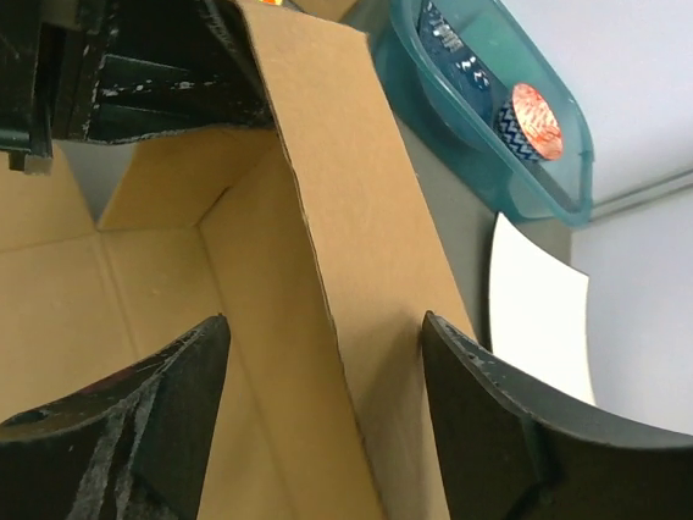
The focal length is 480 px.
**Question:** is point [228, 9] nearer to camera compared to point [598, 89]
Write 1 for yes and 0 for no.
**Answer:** 1

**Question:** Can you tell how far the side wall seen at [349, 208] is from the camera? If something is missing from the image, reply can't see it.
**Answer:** 5.6 in.

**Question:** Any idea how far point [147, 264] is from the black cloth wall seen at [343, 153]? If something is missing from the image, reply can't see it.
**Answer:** can't see it

